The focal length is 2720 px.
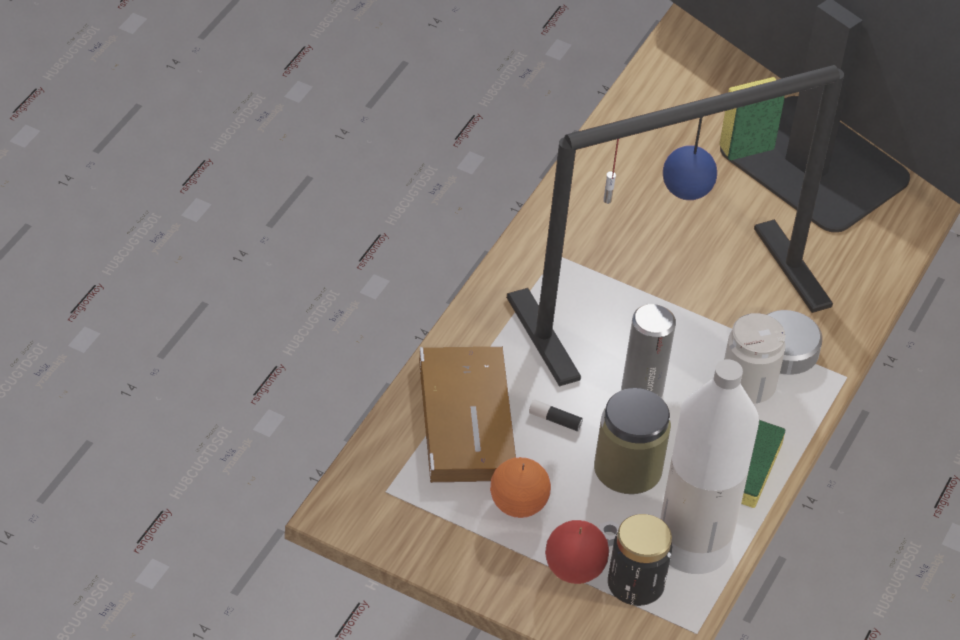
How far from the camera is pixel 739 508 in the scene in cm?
313.3

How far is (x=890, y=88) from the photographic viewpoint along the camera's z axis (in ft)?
11.373

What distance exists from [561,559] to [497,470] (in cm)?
14.6

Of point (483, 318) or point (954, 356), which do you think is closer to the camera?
point (483, 318)

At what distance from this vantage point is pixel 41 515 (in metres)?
4.275

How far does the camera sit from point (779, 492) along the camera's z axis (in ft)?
10.724

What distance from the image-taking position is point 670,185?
129.15 inches

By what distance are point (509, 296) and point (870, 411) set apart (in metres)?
1.273

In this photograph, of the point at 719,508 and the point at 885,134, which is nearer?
the point at 719,508

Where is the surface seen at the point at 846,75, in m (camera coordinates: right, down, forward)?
(0.472, -0.315, 3.501)

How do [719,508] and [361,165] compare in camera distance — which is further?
[361,165]

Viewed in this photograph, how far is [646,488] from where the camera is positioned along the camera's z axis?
3243 mm

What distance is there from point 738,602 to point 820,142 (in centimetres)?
112.3

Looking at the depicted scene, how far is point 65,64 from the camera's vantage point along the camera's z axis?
4981mm

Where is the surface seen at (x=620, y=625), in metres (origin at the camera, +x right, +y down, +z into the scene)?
(0.161, 0.350, 3.121)

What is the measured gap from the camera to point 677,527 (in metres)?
3.130

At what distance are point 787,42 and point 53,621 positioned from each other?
57.15 inches
